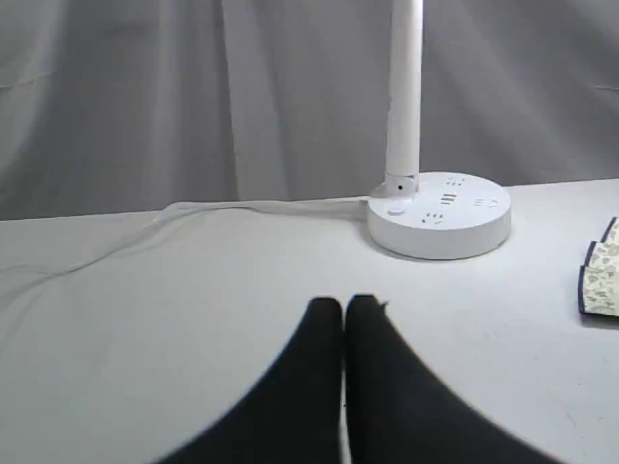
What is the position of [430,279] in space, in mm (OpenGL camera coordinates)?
(106, -42, -534)

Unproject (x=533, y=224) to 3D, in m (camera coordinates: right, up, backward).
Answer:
(0.226, 0.008, -0.608)

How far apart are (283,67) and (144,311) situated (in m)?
0.934

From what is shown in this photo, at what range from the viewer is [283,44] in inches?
52.65

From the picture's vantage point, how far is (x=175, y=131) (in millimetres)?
1436

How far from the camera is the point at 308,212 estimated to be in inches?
26.78

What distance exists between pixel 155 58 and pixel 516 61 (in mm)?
839

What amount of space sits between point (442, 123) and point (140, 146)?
72.8 centimetres

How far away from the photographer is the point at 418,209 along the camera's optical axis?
590mm

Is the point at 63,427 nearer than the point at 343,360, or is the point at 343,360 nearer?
the point at 343,360

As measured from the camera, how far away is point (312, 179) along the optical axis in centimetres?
144.9

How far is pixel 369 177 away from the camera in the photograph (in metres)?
1.427

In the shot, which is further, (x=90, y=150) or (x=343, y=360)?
(x=90, y=150)

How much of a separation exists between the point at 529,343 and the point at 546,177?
1159mm

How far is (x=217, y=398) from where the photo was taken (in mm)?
428

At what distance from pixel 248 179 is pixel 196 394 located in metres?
1.061

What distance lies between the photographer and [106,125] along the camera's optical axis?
1451mm

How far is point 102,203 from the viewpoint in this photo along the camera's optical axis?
153.0 cm

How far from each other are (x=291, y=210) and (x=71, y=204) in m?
1.026

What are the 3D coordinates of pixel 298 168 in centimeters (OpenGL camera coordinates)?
(-2.7, 15.1, -144.3)

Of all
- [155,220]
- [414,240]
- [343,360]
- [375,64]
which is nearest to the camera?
[343,360]

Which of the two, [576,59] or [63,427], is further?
[576,59]

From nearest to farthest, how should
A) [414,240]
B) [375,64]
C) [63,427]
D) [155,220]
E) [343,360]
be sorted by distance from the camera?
[343,360]
[63,427]
[414,240]
[155,220]
[375,64]
